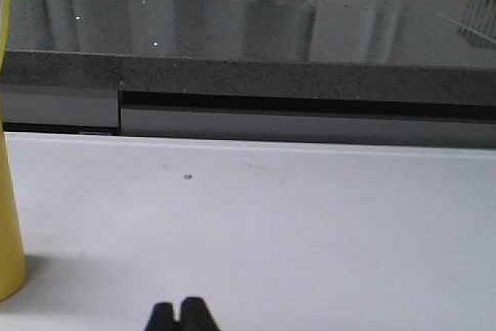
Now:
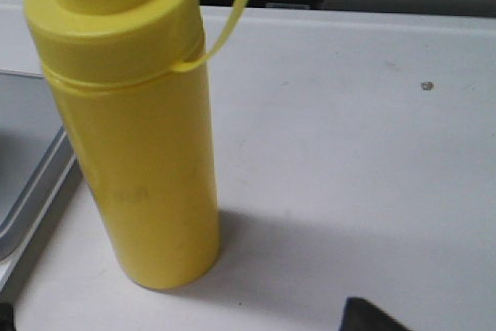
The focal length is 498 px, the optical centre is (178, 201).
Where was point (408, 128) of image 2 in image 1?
[173, 200]
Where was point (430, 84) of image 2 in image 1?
[190, 176]
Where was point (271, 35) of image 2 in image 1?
[81, 149]
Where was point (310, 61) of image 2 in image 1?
[109, 164]
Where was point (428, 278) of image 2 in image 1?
[179, 282]
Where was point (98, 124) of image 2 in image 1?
out of view
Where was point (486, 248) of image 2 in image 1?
[218, 262]
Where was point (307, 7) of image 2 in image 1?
[109, 134]
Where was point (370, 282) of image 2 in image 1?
[139, 288]
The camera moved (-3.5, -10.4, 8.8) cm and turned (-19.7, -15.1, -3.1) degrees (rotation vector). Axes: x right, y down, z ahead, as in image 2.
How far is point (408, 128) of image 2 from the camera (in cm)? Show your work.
Match in image 1: (173, 200)
Lens distortion: small
With the camera's turn undone = (173, 200) rotated by (19.7, 15.1, 3.1) degrees = (317, 21)
Disparity in y = 21 - 128 = -107 px
Pixels from centre = 21 - 201 = -180 px
Depth = (focal length * move down - pixels from centre * move ahead) / disparity = (498 * (-10.4) - (-180) * 8.8) / (-107) = (-5179.2 - (-1584)) / (-107) = -3595.2 / (-107) = 33.6 cm
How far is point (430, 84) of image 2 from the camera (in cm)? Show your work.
Match in image 1: (190, 176)
Lens distortion: small
With the camera's turn undone = (190, 176) rotated by (19.7, 15.1, 3.1) degrees = (340, -8)
Disparity in y = -8 - 84 = -92 px
Pixels from centre = -8 - 201 = -209 px
Depth = (focal length * move down - pixels from centre * move ahead) / disparity = (498 * (-10.4) - (-209) * 8.8) / (-92) = (-5179.2 - (-1839.2)) / (-92) = -3340 / (-92) = 36.3 cm
